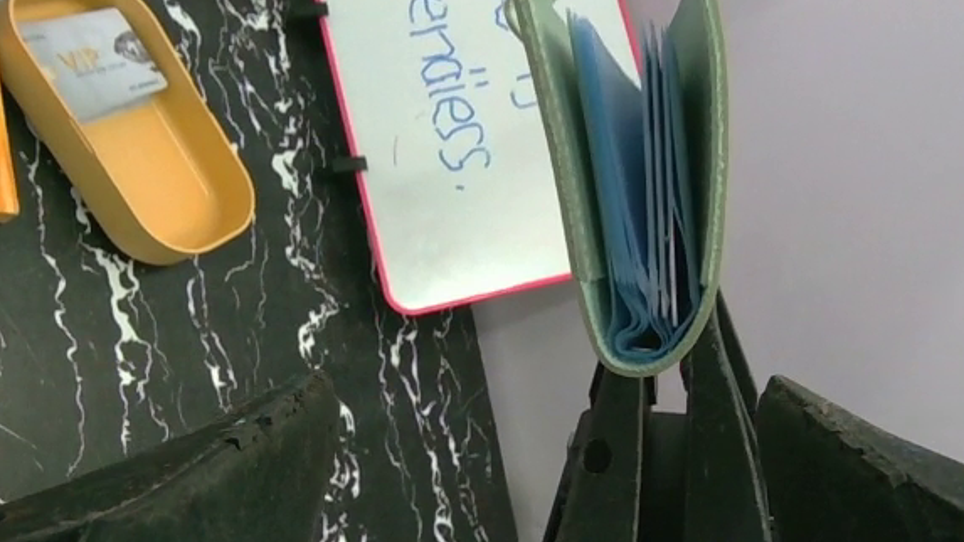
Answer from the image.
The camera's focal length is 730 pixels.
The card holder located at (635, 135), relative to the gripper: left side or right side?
right
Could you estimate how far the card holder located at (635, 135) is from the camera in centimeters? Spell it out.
fourteen centimetres
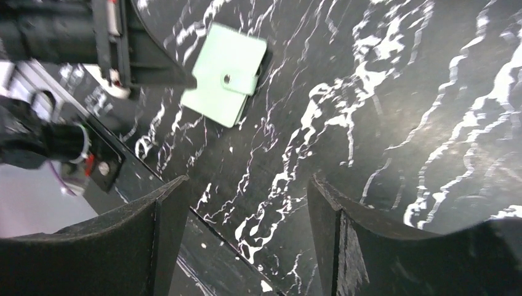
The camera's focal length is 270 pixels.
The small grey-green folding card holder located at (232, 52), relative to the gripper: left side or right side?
left
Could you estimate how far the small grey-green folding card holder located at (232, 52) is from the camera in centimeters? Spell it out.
thirty-one centimetres
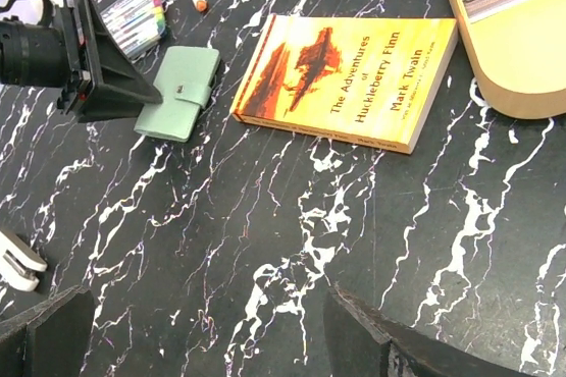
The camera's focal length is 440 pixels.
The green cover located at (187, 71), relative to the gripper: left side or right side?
left
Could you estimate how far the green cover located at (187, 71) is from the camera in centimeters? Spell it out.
forty-eight centimetres
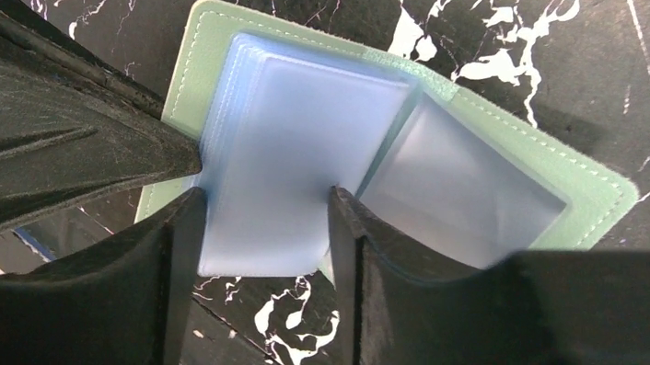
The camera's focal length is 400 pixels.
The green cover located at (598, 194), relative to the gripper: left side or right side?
right
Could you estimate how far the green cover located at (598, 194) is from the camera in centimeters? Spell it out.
twelve centimetres
